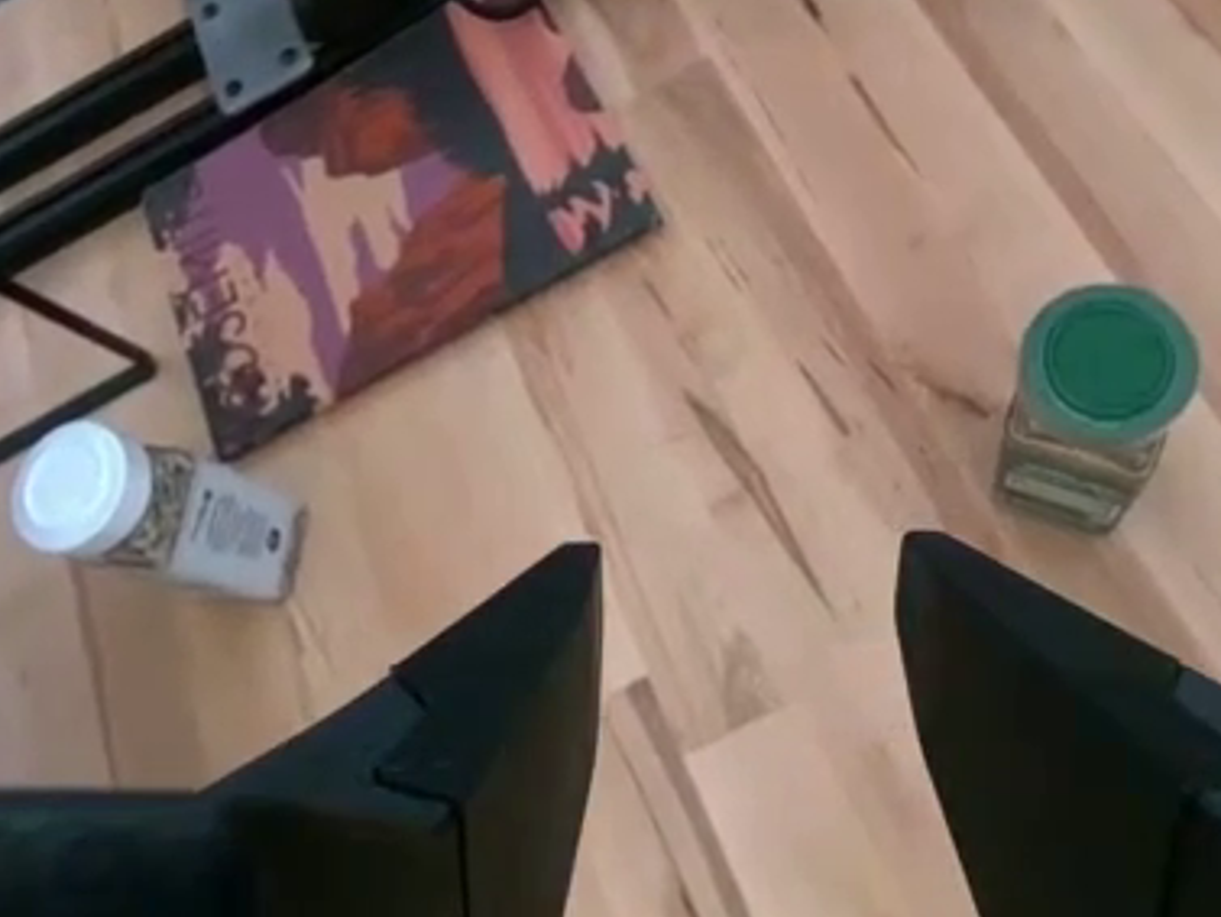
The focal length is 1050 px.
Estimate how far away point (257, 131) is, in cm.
49.8
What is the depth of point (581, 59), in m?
0.482
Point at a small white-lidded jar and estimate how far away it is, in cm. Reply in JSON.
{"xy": [124, 503], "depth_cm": 33.6}
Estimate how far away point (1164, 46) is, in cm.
41.7
